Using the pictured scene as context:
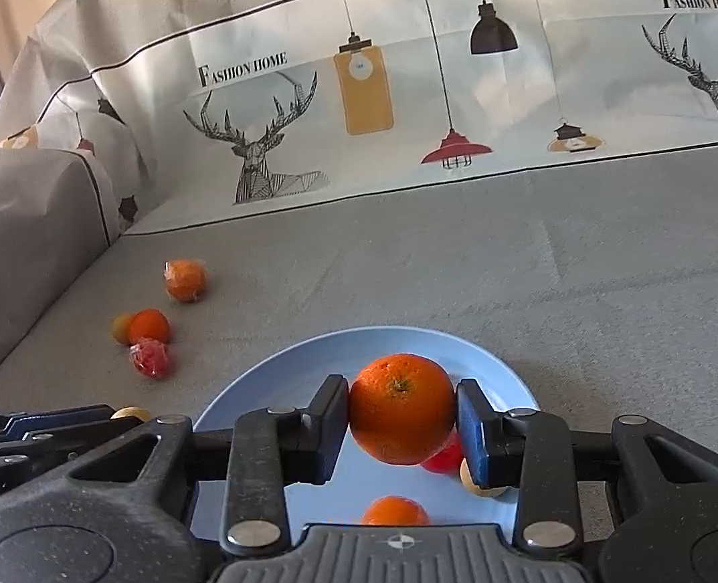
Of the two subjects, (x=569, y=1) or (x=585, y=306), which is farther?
(x=569, y=1)

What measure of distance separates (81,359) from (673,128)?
67.1 centimetres

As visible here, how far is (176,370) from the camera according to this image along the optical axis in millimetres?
380

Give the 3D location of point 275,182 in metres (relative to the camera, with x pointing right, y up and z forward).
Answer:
(-0.106, 0.135, 0.614)

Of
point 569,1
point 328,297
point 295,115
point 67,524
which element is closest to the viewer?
point 67,524

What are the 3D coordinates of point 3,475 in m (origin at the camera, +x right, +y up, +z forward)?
(-0.108, -0.056, 0.116)

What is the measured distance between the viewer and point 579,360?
284mm

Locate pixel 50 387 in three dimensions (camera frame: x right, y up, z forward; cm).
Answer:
(-28.5, -9.0, 39.4)

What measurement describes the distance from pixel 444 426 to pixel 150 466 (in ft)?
0.28

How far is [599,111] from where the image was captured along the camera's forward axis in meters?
0.53

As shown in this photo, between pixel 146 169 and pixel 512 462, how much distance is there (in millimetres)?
701

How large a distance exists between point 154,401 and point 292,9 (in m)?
0.49

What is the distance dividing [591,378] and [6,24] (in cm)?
122.3

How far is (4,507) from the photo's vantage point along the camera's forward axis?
0.174 feet

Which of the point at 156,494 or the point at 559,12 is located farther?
the point at 559,12

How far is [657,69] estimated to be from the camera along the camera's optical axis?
1.652ft

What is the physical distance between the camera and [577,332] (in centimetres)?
30.3

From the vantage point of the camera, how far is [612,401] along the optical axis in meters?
0.25

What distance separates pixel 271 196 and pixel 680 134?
49.1 centimetres

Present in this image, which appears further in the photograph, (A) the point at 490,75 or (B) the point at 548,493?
(A) the point at 490,75

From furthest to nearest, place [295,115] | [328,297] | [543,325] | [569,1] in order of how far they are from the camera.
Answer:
[295,115] → [569,1] → [328,297] → [543,325]

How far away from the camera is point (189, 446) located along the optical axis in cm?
9.0

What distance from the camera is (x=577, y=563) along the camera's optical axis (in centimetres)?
4.9
